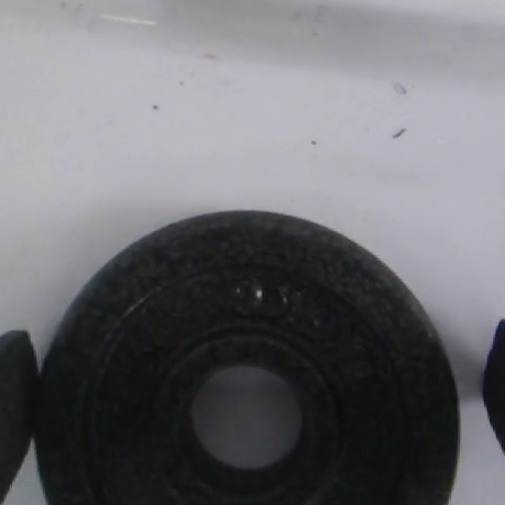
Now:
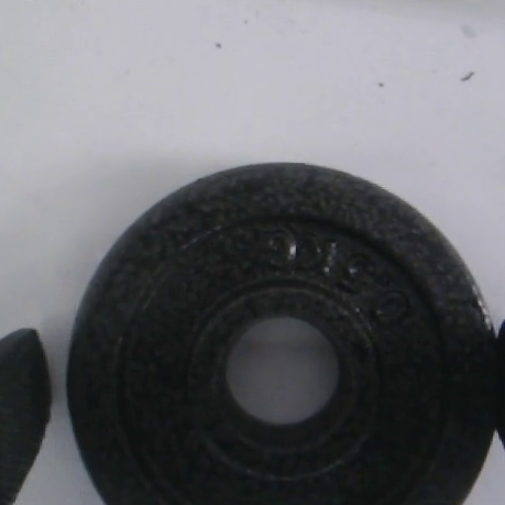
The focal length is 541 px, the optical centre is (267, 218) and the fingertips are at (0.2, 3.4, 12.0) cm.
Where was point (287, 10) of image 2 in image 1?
[223, 70]
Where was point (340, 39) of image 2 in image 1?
[274, 96]
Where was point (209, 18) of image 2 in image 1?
[148, 78]
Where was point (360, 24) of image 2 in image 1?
[292, 82]
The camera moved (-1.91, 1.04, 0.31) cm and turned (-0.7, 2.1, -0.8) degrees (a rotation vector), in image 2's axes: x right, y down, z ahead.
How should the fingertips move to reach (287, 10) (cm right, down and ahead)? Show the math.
In image 1: (223, 70)
Lens distortion: small
With the camera's turn undone = (223, 70) rotated by (0.7, -2.1, 0.8) degrees = (205, 62)
Parallax in x = 205 − 287 = -82 px
Pixels from centre = 205 − 267 = -62 px
Depth = (focal length × move right − pixels from centre × move ahead) / parallax = (541 × (-1.91) − (-62) × 0.31) / (-82) = (-1033.31 − (-19.22)) / (-82) = -1014.09 / (-82) = 12.4 cm
Right of the camera = (x − centre x) × depth / focal length = (287 − 267) × 12.4 / 541 = 0.5 cm
Down from the camera = (y − centre y) × depth / focal length = (10 − 218) × 12.4 / 541 = -4.8 cm
Offset = (right, down, depth) − fingertips = (0.5, -4.8, 12.4) − (0.2, 3.4, 12.0) = (0.3, -8.2, 0.4) cm
Would the fingertips close on that exact spot? no
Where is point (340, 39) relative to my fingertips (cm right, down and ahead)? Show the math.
In image 1: (274, 96)
Lens distortion: small
With the camera's turn undone = (274, 96) rotated by (0.7, -2.1, 0.8) degrees = (256, 89)
Parallax in x = 256 − 340 = -84 px
Pixels from centre = 256 − 267 = -11 px
Depth = (focal length × move right − pixels from centre × move ahead) / parallax = (541 × (-1.91) − (-11) × 0.31) / (-84) = (-1033.31 − (-3.41)) / (-84) = -1029.9 / (-84) = 12.3 cm
Right of the camera = (x − centre x) × depth / focal length = (340 − 267) × 12.3 / 541 = 1.7 cm
Down from the camera = (y − centre y) × depth / focal length = (39 − 218) × 12.3 / 541 = -4.1 cm
Offset = (right, down, depth) − fingertips = (1.7, -4.1, 12.3) − (0.2, 3.4, 12.0) = (1.5, -7.5, 0.3) cm
Would the fingertips close on that exact spot? no
